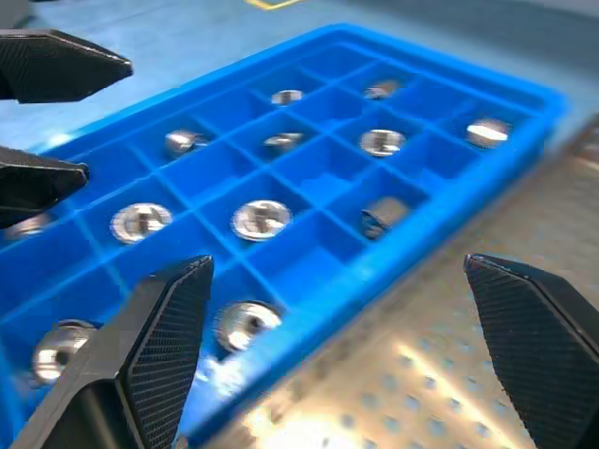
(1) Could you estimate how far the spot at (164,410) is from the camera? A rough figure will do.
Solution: 7 cm
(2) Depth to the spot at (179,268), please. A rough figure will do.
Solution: 9 cm
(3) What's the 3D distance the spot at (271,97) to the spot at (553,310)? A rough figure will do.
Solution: 29 cm
